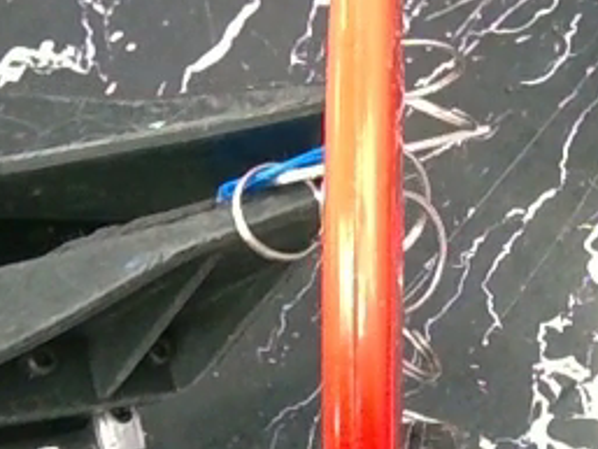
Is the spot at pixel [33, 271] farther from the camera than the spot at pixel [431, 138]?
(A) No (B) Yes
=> A
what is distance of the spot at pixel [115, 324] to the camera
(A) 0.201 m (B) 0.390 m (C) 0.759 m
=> A
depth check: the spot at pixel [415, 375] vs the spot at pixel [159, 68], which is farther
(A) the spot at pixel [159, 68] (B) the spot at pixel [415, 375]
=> A
